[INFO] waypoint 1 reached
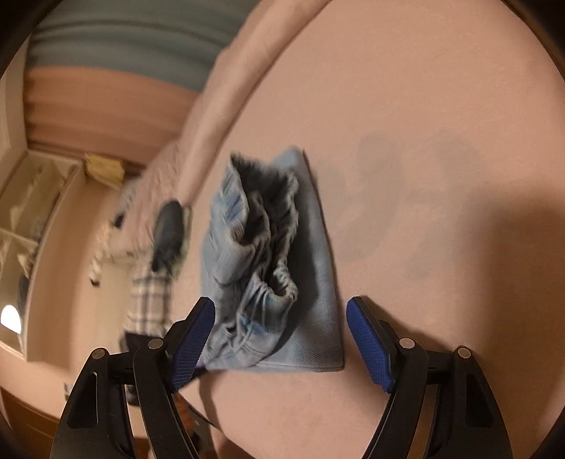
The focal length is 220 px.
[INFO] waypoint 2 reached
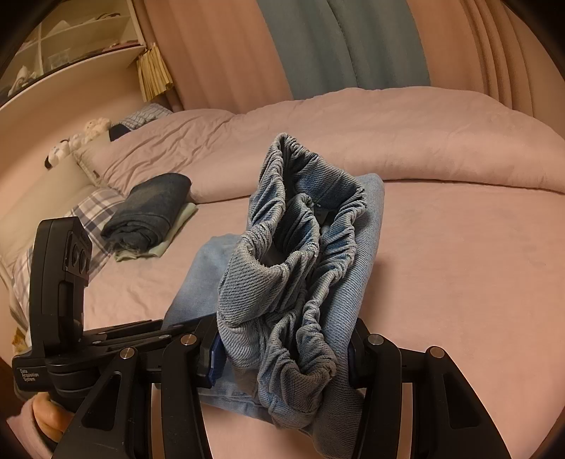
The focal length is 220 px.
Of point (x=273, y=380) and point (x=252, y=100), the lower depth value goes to point (x=273, y=380).
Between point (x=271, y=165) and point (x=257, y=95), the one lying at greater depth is point (x=257, y=95).
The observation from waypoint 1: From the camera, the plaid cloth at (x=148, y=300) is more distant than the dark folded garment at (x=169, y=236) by 12.1cm.
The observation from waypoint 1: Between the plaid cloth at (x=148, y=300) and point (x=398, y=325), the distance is 90.0cm.
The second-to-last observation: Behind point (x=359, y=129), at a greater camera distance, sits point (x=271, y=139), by 13.1cm.
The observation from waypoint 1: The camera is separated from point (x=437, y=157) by 9.7cm.
